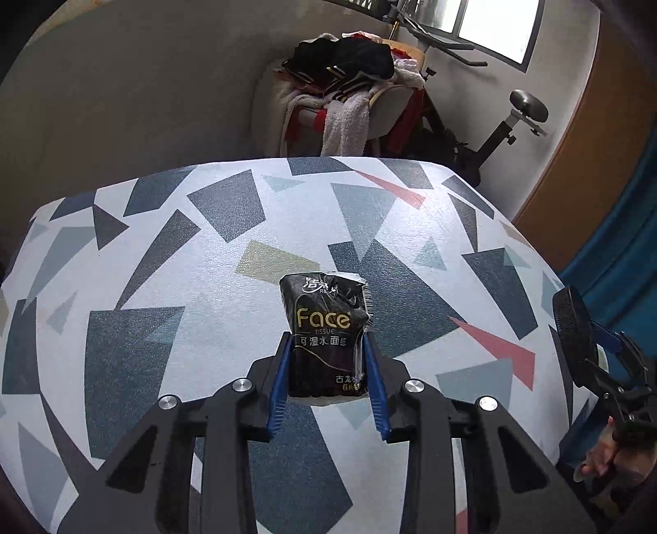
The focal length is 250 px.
**Question:** Depth estimate for the patterned table located at (164, 267), please. No need to be exact.
**Answer:** 23cm

**Question:** What distance separates the grey panel located at (144, 103) from the camera? No need to be exact.
**Answer:** 57cm

**Question:** How far from the camera would you say the spot at (252, 260) is? No need to be exact.
**Answer:** 25cm

**Question:** Please give distance of the patterned table located at (164, 267) from the grey panel located at (144, 103). No need to be exact.
**Answer:** 84cm

**Question:** What's the depth of the spot at (509, 169) in this frame? No need to be exact.
**Answer:** 102cm

**Question:** does the spot at (357, 112) sit further than 50cm away from the lens
**Answer:** yes

